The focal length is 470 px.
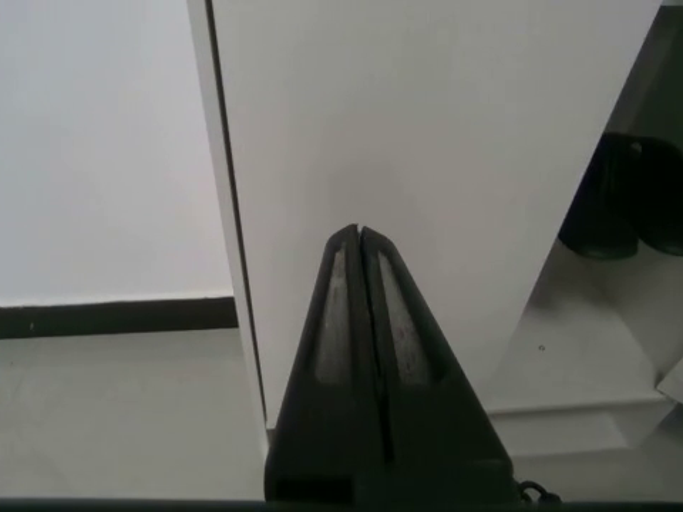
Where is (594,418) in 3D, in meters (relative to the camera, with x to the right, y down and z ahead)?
(0.398, 0.258, 0.747)

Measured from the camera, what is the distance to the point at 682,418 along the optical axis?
790mm

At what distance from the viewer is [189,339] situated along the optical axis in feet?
2.750

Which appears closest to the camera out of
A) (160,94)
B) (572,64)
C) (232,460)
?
(572,64)

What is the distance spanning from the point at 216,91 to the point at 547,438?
0.692 m

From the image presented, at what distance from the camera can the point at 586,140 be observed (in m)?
0.346

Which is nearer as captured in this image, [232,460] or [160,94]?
[160,94]

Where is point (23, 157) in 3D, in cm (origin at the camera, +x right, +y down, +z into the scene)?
(-43.7, -13.6, 61.8)

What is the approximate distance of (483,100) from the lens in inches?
12.36

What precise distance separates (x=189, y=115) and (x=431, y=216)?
1.274ft

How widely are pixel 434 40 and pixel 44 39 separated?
0.489 m

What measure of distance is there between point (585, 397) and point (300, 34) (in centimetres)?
59.0

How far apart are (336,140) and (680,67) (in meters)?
0.548

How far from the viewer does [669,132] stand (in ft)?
2.058

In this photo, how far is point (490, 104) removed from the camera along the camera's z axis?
1.037ft

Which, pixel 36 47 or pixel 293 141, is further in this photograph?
pixel 36 47

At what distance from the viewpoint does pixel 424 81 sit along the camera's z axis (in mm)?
299

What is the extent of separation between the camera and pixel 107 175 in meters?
0.649

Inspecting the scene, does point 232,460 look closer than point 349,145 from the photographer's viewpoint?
No

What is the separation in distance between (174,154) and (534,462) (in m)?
0.700

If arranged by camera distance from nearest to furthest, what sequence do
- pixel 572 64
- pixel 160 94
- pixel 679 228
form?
pixel 572 64 < pixel 679 228 < pixel 160 94

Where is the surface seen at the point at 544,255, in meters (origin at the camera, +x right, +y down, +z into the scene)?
(0.178, -0.001, 0.418)

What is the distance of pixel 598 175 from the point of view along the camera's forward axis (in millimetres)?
549
